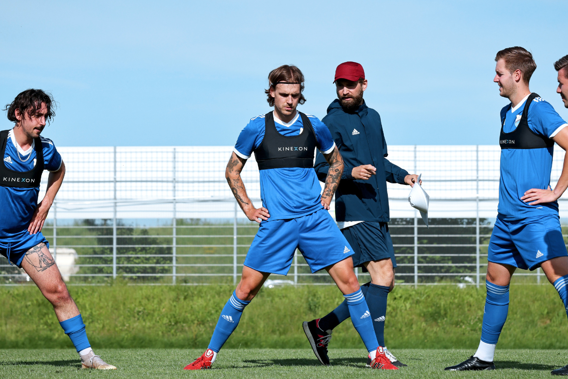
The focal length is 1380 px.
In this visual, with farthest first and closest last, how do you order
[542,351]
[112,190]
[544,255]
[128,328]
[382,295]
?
[112,190], [128,328], [542,351], [382,295], [544,255]

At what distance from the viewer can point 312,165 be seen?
11.4 meters

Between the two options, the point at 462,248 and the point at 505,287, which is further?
the point at 462,248

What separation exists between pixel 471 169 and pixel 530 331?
8.72m

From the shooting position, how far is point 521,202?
33.7 feet

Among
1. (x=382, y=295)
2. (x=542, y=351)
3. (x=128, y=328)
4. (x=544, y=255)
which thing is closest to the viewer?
(x=544, y=255)

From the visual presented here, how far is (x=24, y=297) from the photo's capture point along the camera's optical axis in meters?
24.2

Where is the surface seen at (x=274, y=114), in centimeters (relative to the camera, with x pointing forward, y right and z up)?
(1121, -8, 61)

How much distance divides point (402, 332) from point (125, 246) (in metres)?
10.3

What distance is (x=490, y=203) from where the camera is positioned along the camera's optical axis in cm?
3080

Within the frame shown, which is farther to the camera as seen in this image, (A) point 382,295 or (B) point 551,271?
(A) point 382,295

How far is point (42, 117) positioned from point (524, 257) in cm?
405

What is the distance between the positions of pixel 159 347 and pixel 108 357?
6.29 metres

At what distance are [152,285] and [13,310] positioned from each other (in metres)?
3.14

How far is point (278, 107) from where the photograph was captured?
11.1 m

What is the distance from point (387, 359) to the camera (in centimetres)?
1094

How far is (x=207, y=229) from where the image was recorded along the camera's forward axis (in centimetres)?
3156

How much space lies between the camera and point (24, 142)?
11.5m

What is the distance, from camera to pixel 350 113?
12791mm

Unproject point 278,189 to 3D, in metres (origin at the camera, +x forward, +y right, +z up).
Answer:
(10.93, -0.04, 0.00)

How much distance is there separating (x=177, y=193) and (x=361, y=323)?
20021 millimetres

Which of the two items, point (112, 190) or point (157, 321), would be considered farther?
point (112, 190)

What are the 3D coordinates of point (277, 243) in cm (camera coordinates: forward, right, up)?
(1088, -5, -43)
